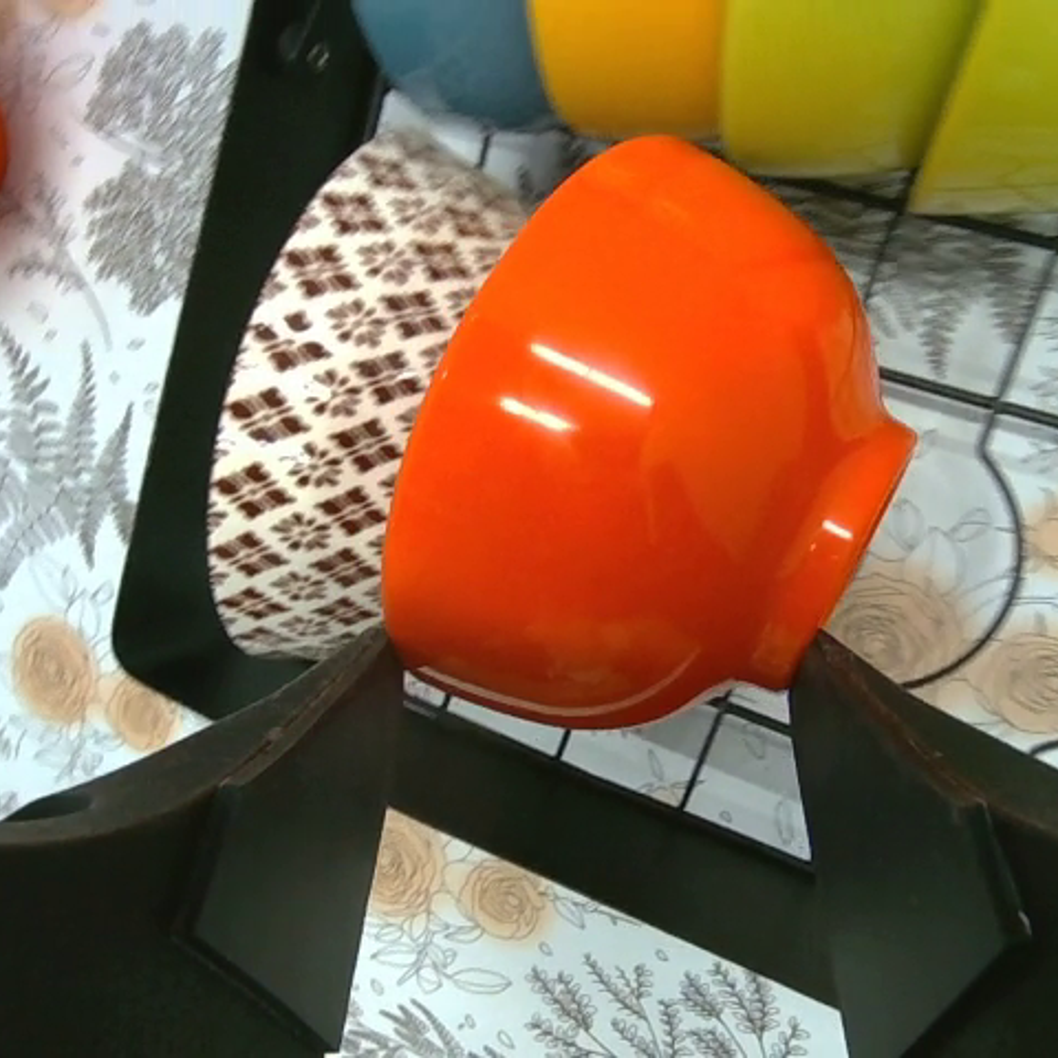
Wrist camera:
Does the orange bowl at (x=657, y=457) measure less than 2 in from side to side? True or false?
false
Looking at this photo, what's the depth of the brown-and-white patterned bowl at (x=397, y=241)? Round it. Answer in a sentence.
It's about 6 in away.
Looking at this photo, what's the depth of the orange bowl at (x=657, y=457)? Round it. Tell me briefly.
Roughly 4 in from the viewpoint.
